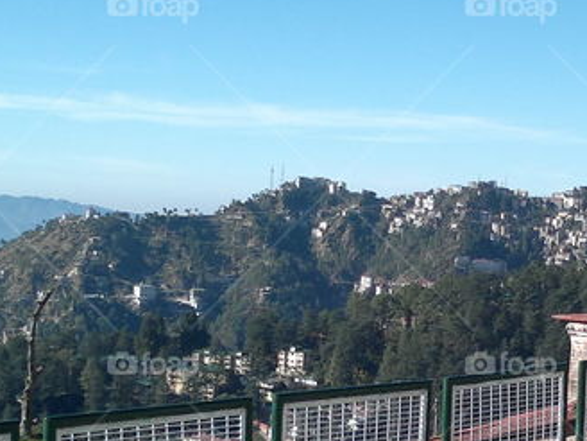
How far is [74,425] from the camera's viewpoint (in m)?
5.72

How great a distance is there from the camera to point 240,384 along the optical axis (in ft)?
128

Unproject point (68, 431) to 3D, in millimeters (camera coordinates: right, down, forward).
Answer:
(-1083, 1037, 5721)

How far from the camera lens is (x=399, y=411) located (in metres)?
7.19

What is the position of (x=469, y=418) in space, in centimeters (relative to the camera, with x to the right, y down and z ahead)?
(118, 133, 749)

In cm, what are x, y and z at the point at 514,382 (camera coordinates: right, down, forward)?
(154, 113, 778)

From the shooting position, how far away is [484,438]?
24.9ft

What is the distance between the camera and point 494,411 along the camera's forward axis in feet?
25.2

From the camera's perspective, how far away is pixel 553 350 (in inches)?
670

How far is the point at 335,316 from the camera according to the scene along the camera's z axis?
218ft

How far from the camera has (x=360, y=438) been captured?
22.7ft

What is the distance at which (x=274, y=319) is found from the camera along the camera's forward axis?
64182mm
